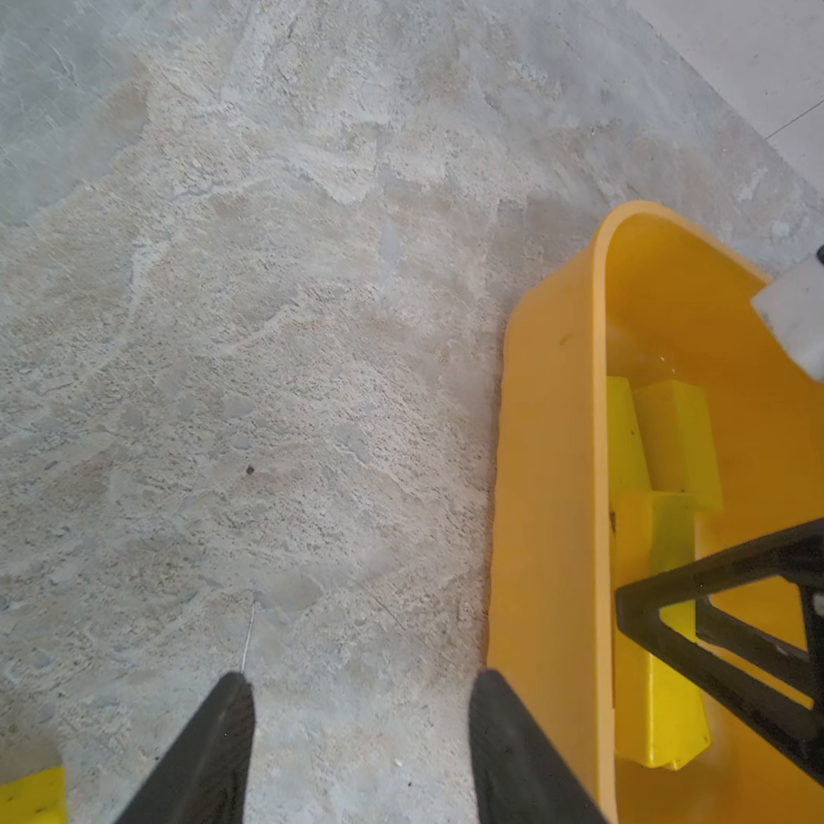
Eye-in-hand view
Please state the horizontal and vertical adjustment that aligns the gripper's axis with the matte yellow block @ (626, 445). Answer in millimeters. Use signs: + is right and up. (119, -40)
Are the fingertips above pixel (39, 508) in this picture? no
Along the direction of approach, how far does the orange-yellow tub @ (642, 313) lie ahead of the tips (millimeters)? 197
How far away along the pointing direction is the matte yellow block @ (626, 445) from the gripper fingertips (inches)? 5.5
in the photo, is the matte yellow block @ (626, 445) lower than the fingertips no
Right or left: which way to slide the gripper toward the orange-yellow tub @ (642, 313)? right
